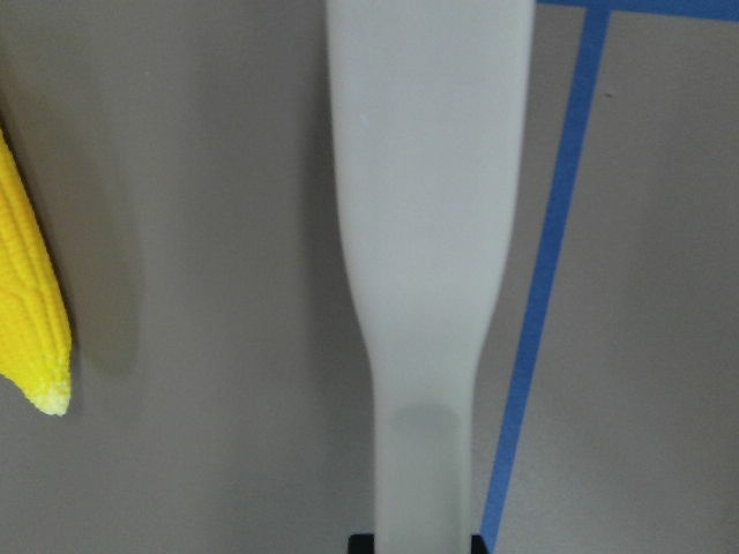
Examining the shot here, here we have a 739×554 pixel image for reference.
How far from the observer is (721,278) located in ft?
0.808

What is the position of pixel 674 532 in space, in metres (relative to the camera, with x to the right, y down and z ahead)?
(0.165, 0.140, 0.289)

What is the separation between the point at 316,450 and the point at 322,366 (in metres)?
0.053

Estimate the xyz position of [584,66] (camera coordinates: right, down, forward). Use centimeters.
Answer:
(9.1, -8.9, 22.7)

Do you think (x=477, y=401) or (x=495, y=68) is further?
(x=477, y=401)

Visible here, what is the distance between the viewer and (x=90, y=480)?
0.325 meters

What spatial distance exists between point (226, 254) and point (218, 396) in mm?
83

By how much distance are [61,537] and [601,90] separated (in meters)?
0.404

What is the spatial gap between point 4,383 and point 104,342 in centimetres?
7.5

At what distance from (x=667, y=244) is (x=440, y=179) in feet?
0.519

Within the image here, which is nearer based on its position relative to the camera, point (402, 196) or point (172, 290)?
point (402, 196)

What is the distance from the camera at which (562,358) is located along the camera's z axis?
267mm

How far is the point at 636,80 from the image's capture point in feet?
0.742

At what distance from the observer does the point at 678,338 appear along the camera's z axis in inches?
10.13

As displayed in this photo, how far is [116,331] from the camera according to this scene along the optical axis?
0.293 meters

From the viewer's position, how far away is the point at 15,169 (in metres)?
0.262

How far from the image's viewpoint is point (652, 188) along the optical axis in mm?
238

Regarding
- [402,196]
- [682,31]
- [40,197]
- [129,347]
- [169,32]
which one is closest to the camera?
[402,196]

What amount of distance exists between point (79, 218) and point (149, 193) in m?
0.043

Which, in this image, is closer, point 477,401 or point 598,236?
point 598,236

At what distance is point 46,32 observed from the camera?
0.819 feet

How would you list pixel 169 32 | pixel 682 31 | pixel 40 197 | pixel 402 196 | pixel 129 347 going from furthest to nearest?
pixel 129 347 > pixel 40 197 > pixel 169 32 > pixel 682 31 > pixel 402 196

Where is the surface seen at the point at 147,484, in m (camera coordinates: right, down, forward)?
(-0.135, 0.126, 0.321)
